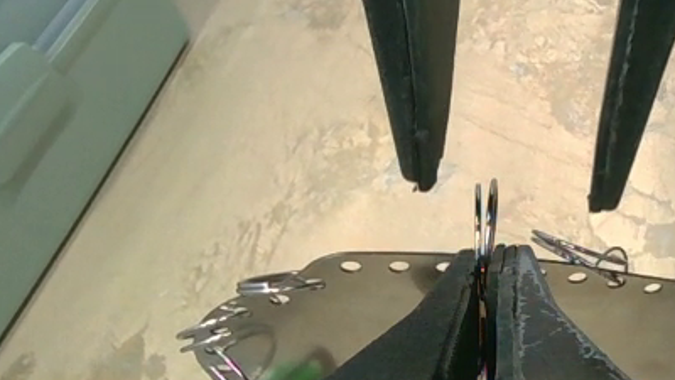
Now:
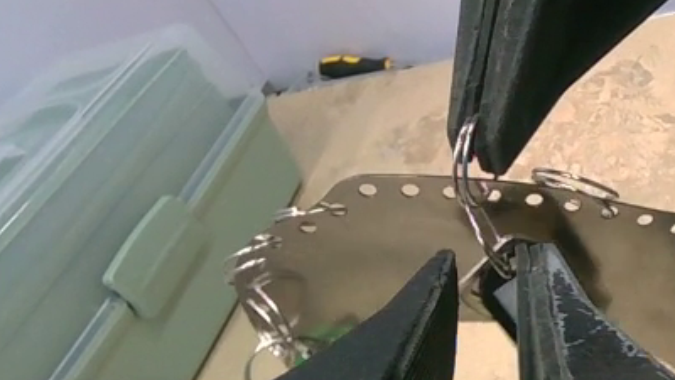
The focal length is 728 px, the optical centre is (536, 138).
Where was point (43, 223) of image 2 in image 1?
out of view
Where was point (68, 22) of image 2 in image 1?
out of view
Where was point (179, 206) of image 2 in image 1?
[35, 56]
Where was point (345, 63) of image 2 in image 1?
out of view
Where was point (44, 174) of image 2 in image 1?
out of view
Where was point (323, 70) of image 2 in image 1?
out of view
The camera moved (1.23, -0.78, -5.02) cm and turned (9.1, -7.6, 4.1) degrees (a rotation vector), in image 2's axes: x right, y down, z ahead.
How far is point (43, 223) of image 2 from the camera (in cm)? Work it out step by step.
In image 1: out of view, so can't triangulate
Depth by eye ≈ 52.4 cm
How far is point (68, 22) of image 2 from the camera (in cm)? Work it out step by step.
In image 1: out of view, so can't triangulate
Depth by eye ≈ 76.3 cm
